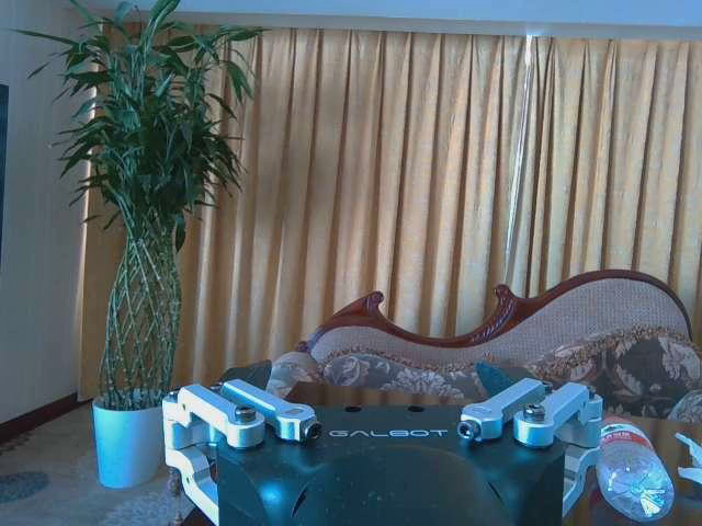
Please tell me whether the bottle or point (x=465, y=56) is farther from the camera.
Point (x=465, y=56) is more distant.
